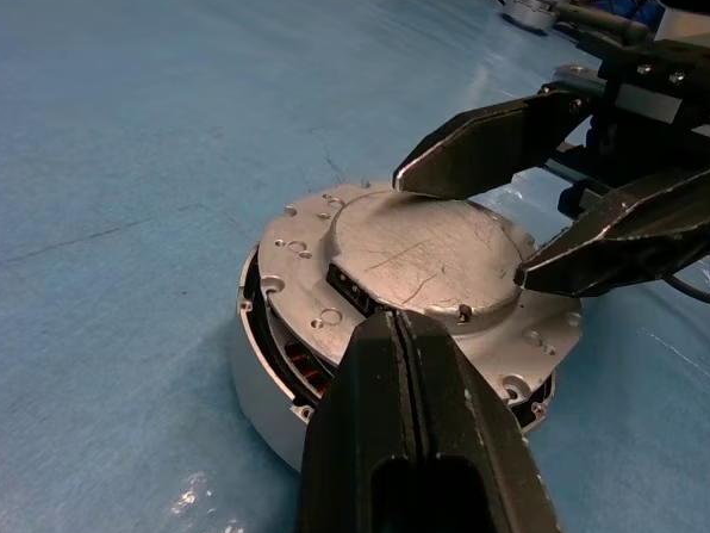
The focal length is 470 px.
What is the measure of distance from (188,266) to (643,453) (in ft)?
0.57

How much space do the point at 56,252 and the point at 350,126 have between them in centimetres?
18.1

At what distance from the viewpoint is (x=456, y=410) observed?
2.57 inches

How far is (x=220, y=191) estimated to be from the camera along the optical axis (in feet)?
0.64

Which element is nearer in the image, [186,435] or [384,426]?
[384,426]

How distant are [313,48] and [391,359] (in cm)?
34.4

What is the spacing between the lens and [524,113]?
0.487 ft

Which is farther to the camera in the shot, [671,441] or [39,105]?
[39,105]

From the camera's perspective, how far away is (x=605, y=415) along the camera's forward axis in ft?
0.57

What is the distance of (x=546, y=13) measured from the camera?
672 millimetres

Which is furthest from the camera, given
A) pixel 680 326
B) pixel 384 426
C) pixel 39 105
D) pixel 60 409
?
pixel 680 326

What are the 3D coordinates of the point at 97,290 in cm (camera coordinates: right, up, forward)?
(-8.0, -0.8, 14.4)

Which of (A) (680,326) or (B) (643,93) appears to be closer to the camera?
(B) (643,93)

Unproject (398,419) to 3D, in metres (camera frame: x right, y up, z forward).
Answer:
(0.006, -0.021, 0.064)

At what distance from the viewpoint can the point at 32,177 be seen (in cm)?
17.0

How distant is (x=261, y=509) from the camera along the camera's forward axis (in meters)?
0.12

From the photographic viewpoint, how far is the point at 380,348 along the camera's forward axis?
0.08m

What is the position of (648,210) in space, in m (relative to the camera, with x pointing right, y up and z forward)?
(0.069, 0.013, 0.109)

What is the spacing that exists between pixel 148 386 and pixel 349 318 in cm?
6.2

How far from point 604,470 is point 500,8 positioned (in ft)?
2.67

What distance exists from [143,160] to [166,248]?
5.3 centimetres

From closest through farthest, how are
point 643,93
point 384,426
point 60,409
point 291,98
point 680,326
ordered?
1. point 384,426
2. point 60,409
3. point 643,93
4. point 680,326
5. point 291,98

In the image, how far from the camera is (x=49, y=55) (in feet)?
0.77
